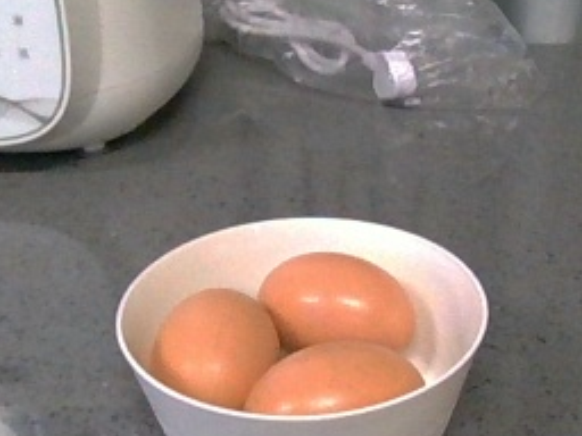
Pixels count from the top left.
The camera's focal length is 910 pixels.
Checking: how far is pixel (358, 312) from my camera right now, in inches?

about 12.1 inches

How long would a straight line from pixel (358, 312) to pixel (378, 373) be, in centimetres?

about 4.6 centimetres

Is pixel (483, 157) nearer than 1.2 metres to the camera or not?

yes

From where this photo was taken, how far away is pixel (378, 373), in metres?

about 0.264 metres

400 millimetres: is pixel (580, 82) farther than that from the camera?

yes

